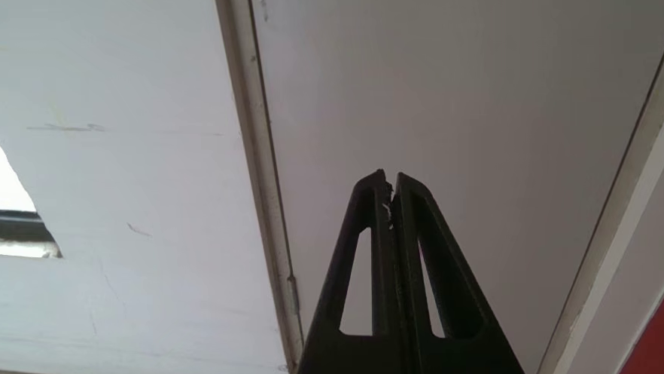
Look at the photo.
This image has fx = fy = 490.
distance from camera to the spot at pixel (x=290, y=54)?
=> About 66.4 cm.
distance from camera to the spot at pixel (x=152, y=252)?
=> About 88.7 cm.
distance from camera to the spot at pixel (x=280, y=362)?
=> About 104.8 cm.
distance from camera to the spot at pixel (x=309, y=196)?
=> About 80.2 cm.
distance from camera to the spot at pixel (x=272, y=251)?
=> About 87.8 cm.
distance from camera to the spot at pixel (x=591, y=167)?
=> About 68.9 cm.
